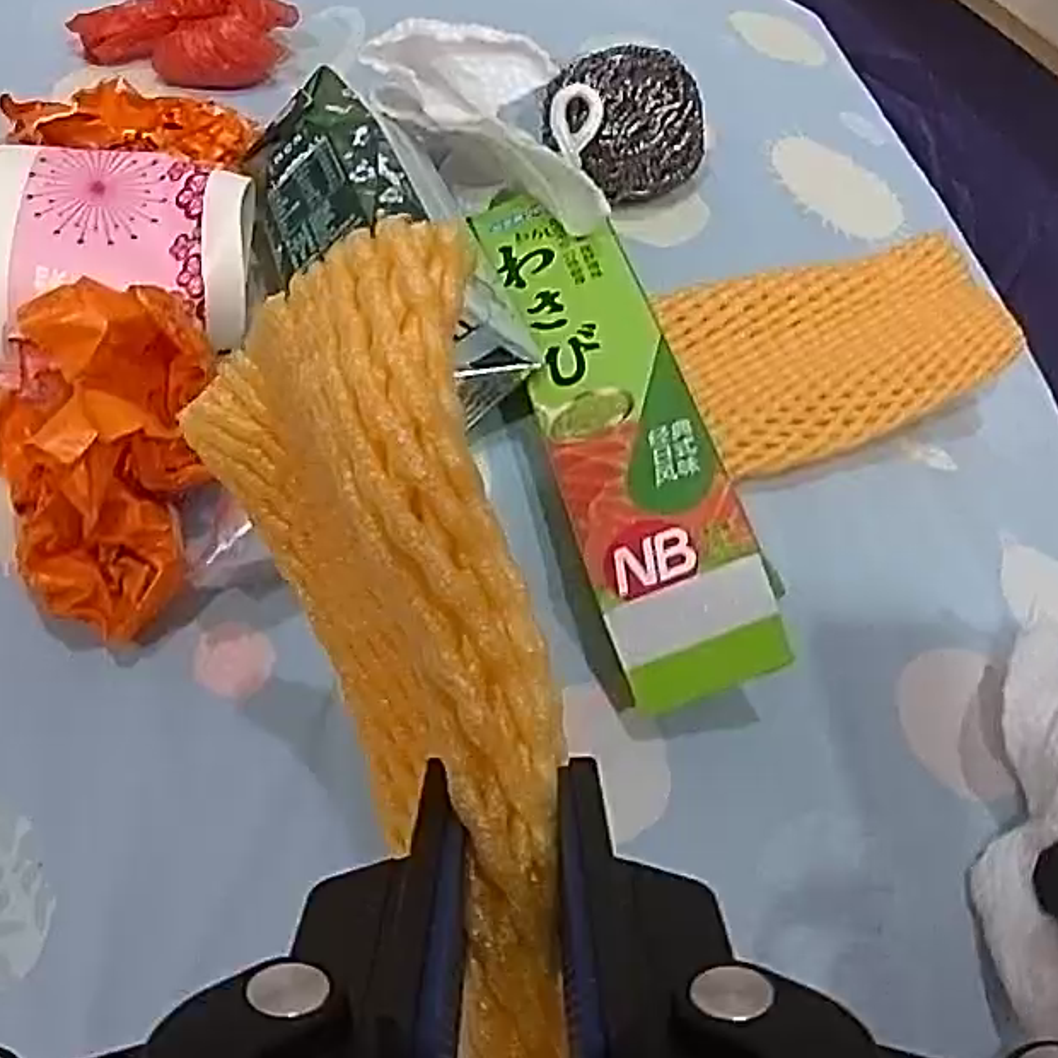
Say the depth of the small carton at (662,534).
=> About 24.1 centimeters.
Tell me if the small carton at (662,534) would slide into a 2 centimeters opening without touching the sides.
=> No.
